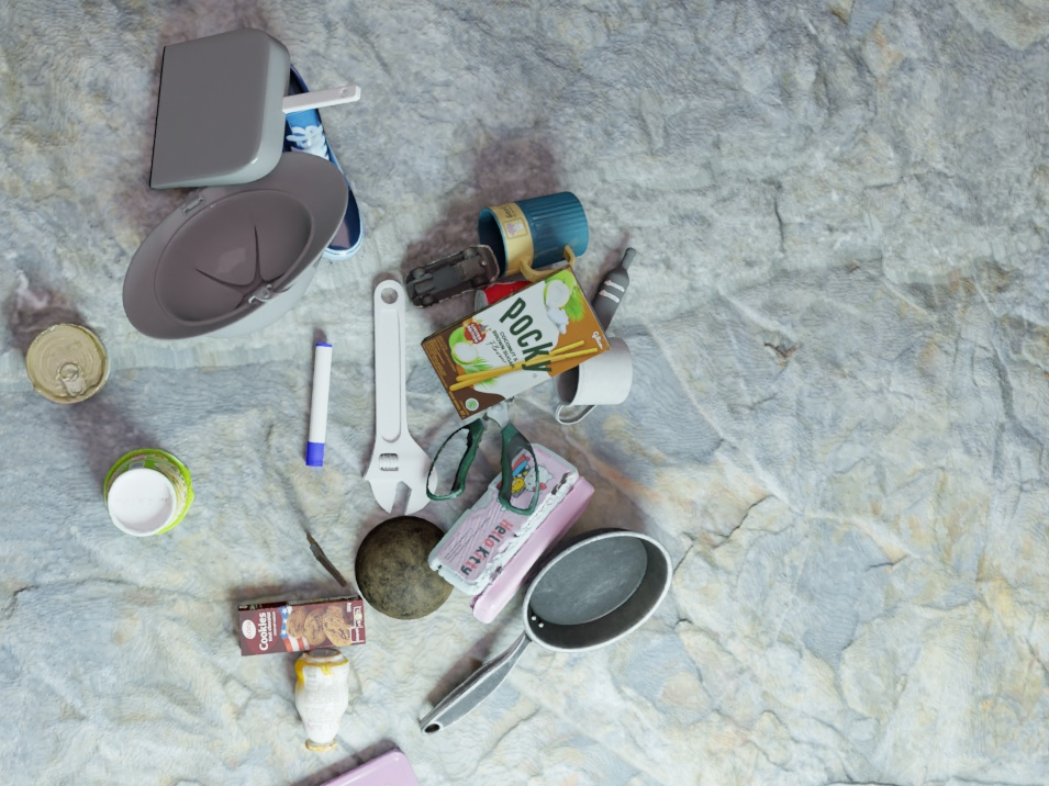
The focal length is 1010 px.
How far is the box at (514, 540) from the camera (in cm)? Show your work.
Edges: (566, 460), (458, 590)
Actual size ≈ 19.6 cm
Apparent size = √((566 − 458)² + (590 − 460)²) = 169 px
Depth = focal length × actual size / apparent size = 1010 × 19.6 / 169 = 117.1 cm
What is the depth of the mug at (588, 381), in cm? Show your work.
Edges: (553, 416), (631, 358)
Actual size ≈ 11.5 cm
Apparent size = √((631 − 553)² + (416 − 358)²) = 97 px
Depth = focal length × actual size / apparent size = 1010 × 11.5 / 97 = 119.7 cm
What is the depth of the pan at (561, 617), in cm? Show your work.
Edges: (419, 721), (665, 595)
Actual size ≈ 32.2 cm
Apparent size = √((665 − 419)² + (721 − 595)²) = 276 px
Depth = focal length × actual size / apparent size = 1010 × 32.2 / 276 = 117.8 cm
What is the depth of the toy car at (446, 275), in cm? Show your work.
Edges: (406, 292), (496, 260)
Actual size ≈ 11.1 cm
Apparent size = √((496 − 406)² + (292 − 260)²) = 96 px
Depth = focal length × actual size / apparent size = 1010 × 11.1 / 96 = 116.8 cm
